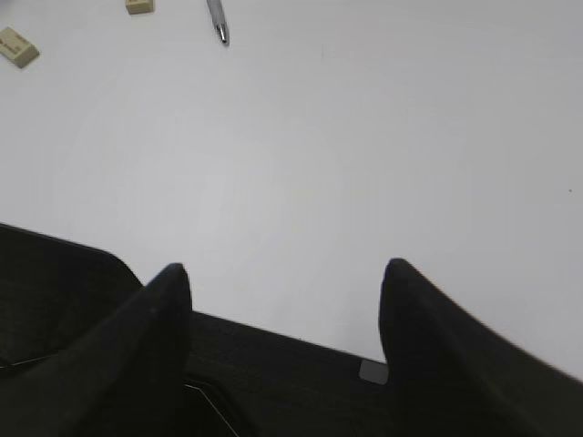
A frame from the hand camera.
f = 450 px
The yellow eraser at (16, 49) should sit in the middle of the final image. Adding canvas is not allowed, only trimming: which side, right or left? Return JSON. -> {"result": "right"}
If only the yellow eraser can be moved, which way, right or left, should it go in the camera image to line up with the gripper? Return JSON. -> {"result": "right"}
